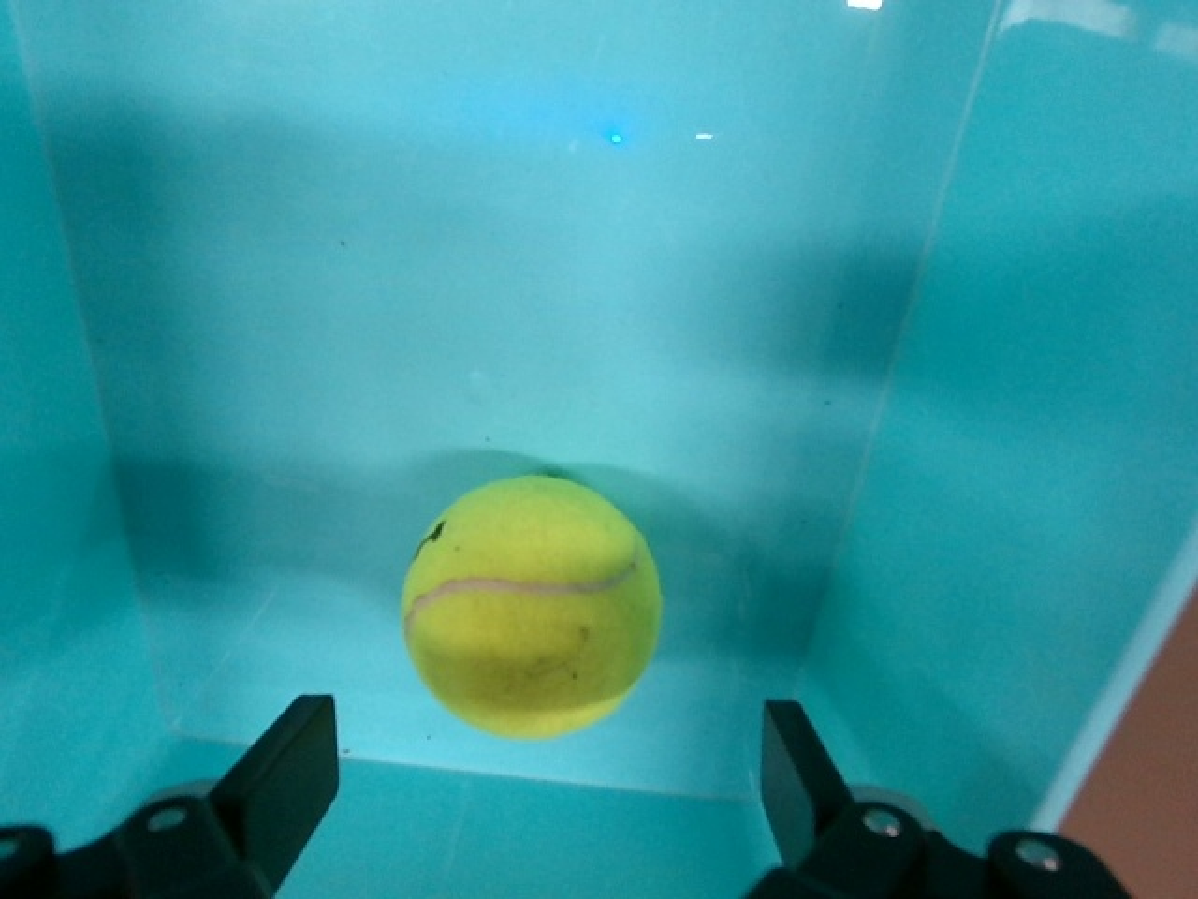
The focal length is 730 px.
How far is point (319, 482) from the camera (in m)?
0.210
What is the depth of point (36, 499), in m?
0.185
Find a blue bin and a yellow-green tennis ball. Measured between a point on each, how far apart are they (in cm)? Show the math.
Blue bin: pixel (826, 280), depth ≈ 17.9 cm
Yellow-green tennis ball: pixel (530, 589), depth ≈ 16.9 cm
Difference across the image ≈ 10.4 cm
Depth difference = 17.9 − 16.9 = 1.0 cm
Straight-line distance = √(difference across the image² + depth difference²) = √(10.4² + 1.0²) = 10.4 cm
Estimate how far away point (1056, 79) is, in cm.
13.6
